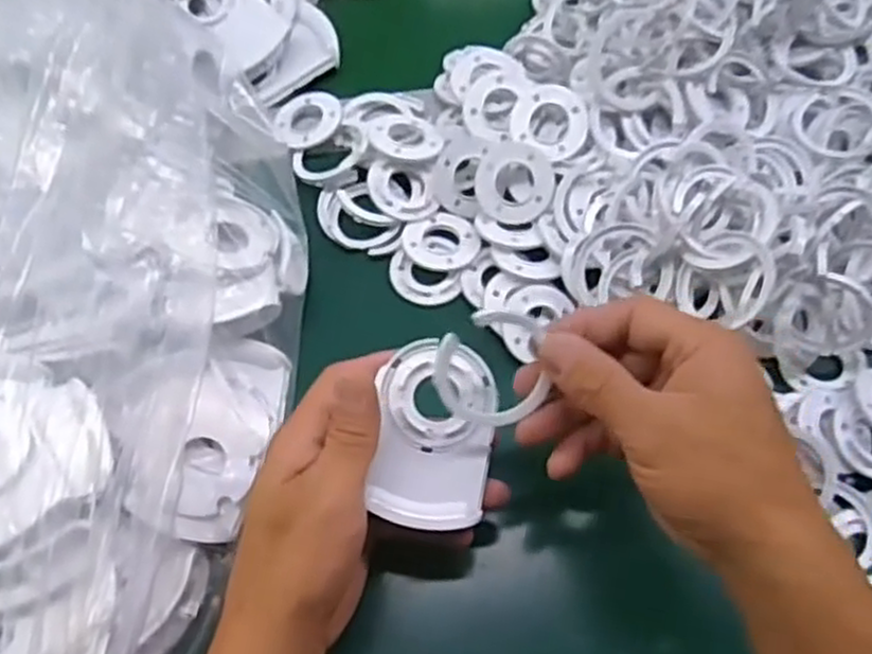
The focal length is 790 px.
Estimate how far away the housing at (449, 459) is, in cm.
36.2
